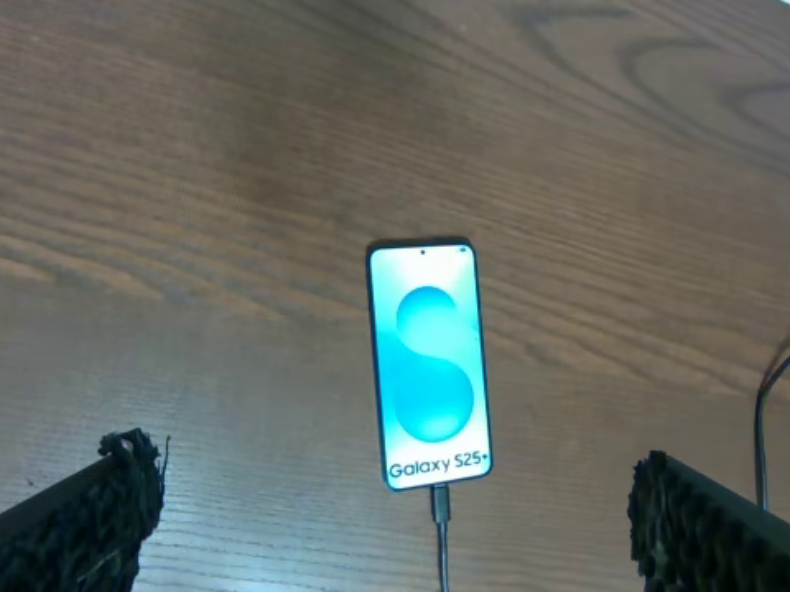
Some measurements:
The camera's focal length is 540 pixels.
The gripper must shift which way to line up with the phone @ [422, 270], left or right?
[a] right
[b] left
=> a
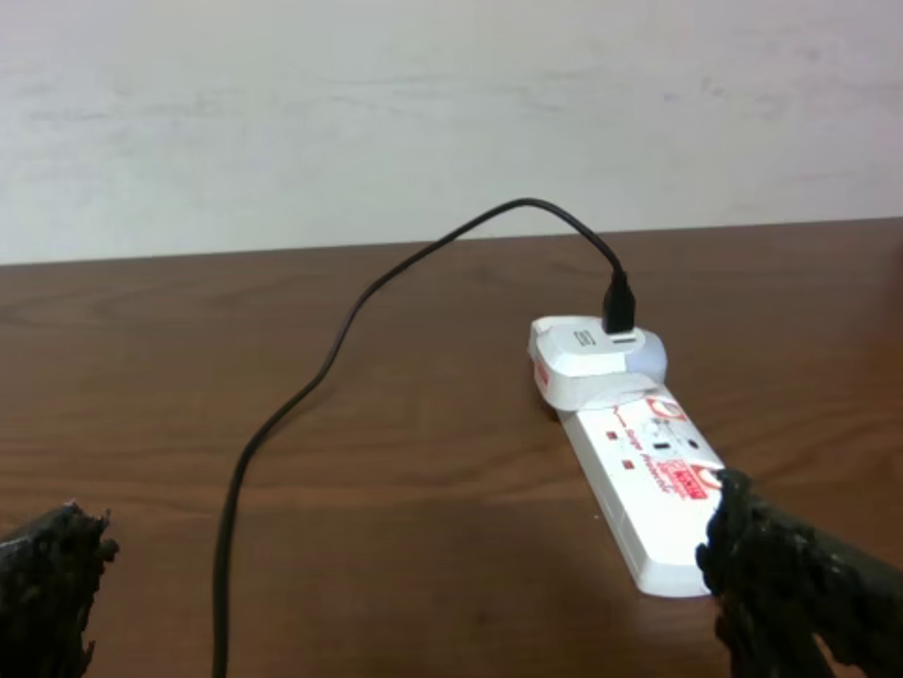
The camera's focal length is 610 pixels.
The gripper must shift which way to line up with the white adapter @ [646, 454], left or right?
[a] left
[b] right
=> b
